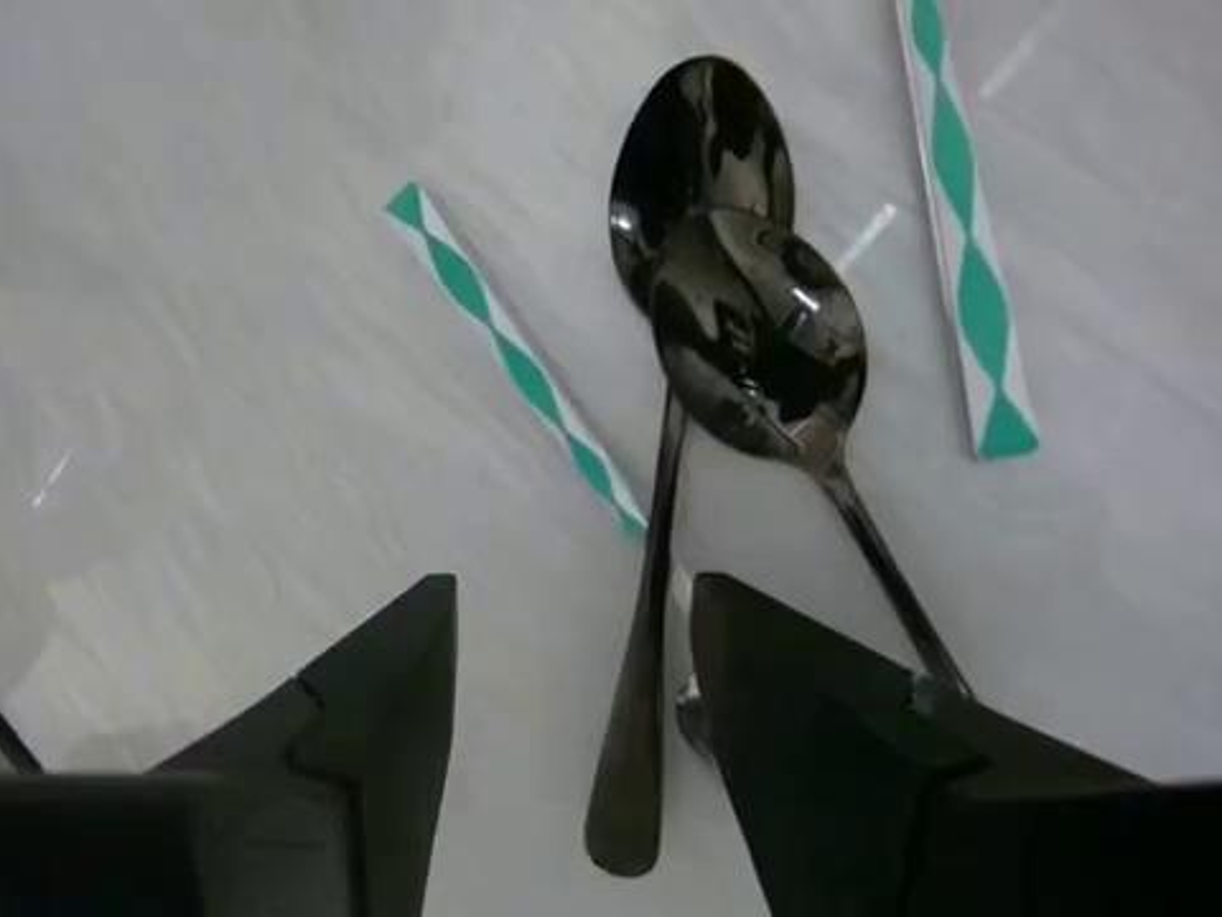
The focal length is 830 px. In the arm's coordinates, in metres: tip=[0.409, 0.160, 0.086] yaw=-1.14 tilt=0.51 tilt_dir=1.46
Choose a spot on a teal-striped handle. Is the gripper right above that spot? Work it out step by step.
Teal-striped handle: pixel (966, 253)
Going straight down, the gripper lands at: (699, 510)
Error right in the picture ≈ 0.050 m
Error up in the picture ≈ 0.054 m
Picture right, in the arm's axes = (cos(yaw), sin(yaw)) = (cos(-1.14), sin(-1.14)) = (0.418, -0.909)
Picture up, in the arm's axes = (-sin(yaw), cos(yaw)) = (0.909, 0.418)
Move = error right × picture right + error up × picture up = 0.050 × (0.418, -0.909) + 0.054 × (0.909, 0.418) = (0.070, -0.023) m
Target = tip + move = (0.409, 0.160) + (0.070, -0.023) = (0.479, 0.137) m
Length of the move = √(0.070² + (-0.023)²) = 0.074 m
Lined up (within 0.02 m)? 0.074 ≥ 0.02, so no
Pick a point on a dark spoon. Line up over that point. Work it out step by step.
Dark spoon: pixel (706, 154)
Going straight down, the gripper lands at: (699, 510)
Error right in the picture ≈ 0.002 m
Error up in the picture ≈ 0.074 m
Picture right, in the arm's axes = (cos(yaw), sin(yaw)) = (cos(-1.14), sin(-1.14)) = (0.418, -0.909)
Picture up, in the arm's axes = (-sin(yaw), cos(yaw)) = (0.909, 0.418)
Move = error right × picture right + error up × picture up = 0.002 × (0.418, -0.909) + 0.074 × (0.909, 0.418) = (0.068, 0.029) m
Target = tip + move = (0.409, 0.160) + (0.068, 0.029) = (0.477, 0.189) m
Length of the move = √(0.068² + 0.029²) = 0.074 m
Lined up before the move (within 0.02 m)? 0.074 ≥ 0.02, so no
